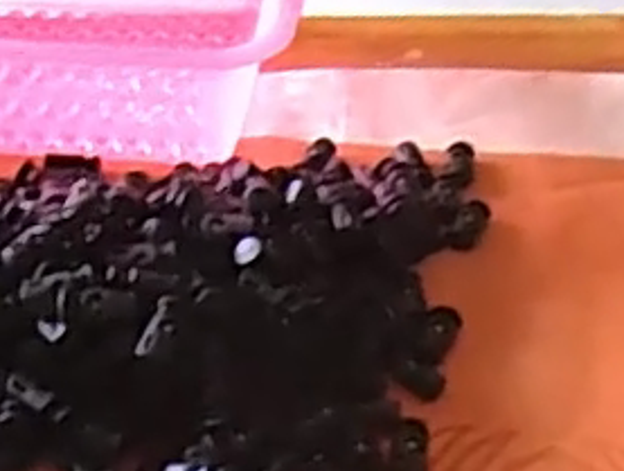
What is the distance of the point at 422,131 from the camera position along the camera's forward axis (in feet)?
2.069

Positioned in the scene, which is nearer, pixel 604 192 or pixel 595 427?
pixel 595 427

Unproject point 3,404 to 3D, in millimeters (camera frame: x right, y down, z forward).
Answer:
(-112, 61, 450)

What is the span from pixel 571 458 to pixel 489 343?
0.204 ft

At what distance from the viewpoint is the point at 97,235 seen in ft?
1.583

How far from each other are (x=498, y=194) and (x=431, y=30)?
154 millimetres

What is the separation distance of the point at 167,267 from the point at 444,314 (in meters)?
0.120

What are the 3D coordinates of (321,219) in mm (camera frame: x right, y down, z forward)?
(3, -6, 520)

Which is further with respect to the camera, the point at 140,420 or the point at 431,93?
the point at 431,93

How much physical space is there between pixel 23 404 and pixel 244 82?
0.227 meters

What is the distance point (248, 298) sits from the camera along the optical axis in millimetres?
464

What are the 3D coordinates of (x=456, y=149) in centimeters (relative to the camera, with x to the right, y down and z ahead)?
(6.8, -4.0, 61.3)

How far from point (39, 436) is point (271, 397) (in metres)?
0.085

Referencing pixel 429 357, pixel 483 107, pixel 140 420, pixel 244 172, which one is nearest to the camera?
pixel 140 420

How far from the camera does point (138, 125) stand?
23.28 inches

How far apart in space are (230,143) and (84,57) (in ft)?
0.279

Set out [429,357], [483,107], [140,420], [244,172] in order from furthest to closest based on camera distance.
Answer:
[483,107] → [244,172] → [429,357] → [140,420]

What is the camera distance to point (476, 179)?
1.960 ft

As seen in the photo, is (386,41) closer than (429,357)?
No

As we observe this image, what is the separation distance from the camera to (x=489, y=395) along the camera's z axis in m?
0.492

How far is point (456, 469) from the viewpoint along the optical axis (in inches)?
18.12

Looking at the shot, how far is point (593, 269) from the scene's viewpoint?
553 mm

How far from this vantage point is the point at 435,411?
18.95 inches
